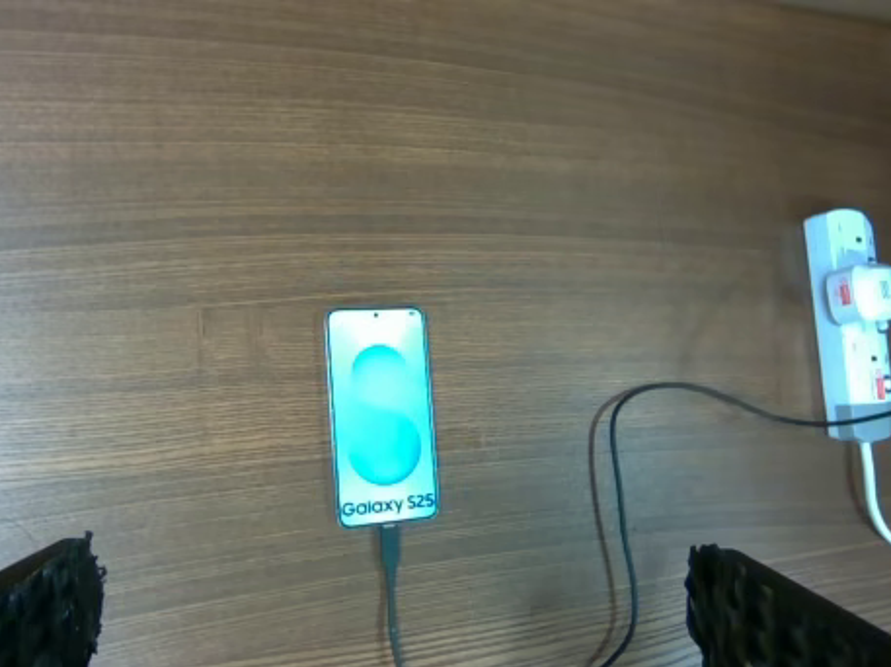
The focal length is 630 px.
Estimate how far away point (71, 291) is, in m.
0.389
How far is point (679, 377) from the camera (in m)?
0.518
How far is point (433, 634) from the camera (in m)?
0.432
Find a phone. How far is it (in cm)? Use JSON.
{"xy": [377, 338], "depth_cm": 43.5}
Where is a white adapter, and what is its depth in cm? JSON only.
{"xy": [858, 303], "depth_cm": 51.7}
